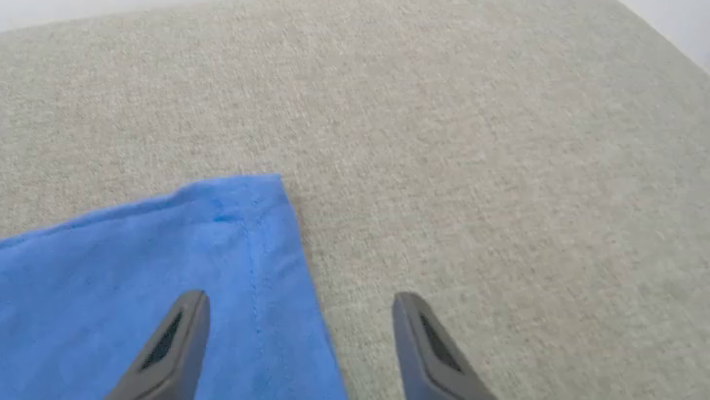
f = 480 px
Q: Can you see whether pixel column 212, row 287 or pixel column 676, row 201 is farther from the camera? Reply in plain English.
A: I think pixel column 676, row 201.
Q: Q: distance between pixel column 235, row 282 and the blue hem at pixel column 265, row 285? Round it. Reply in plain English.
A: It's about 1 centimetre.
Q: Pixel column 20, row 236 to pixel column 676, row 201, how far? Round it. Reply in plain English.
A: Somewhere around 24 centimetres.
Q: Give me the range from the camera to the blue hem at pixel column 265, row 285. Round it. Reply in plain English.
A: Its depth is about 14 centimetres.
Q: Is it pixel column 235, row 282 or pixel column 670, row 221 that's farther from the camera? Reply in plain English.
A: Pixel column 670, row 221, by depth.
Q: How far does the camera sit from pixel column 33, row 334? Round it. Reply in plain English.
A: Maybe 13 centimetres.
